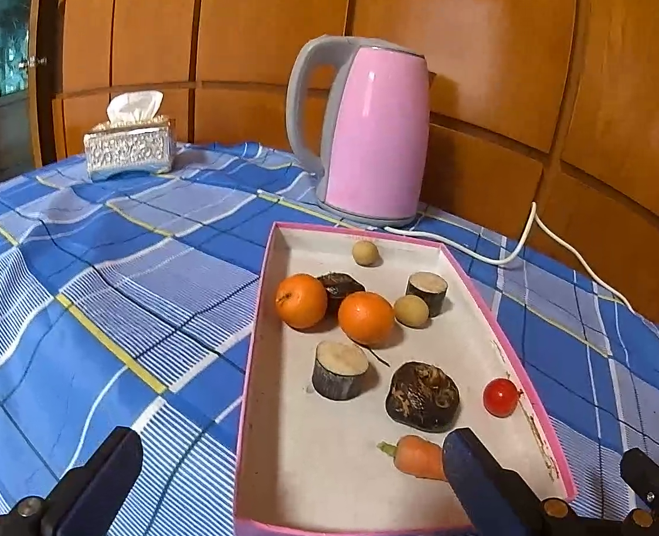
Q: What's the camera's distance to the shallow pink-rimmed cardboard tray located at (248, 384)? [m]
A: 0.177 m, roughly.
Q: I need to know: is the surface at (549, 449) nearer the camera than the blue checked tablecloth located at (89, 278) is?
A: Yes
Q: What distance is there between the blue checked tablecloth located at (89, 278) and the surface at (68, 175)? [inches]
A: Approximately 18.2 in.
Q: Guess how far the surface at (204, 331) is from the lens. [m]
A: The depth is 0.247 m.
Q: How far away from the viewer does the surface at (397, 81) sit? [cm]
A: The depth is 38.4 cm.
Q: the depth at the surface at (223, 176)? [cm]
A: Its depth is about 56.8 cm.
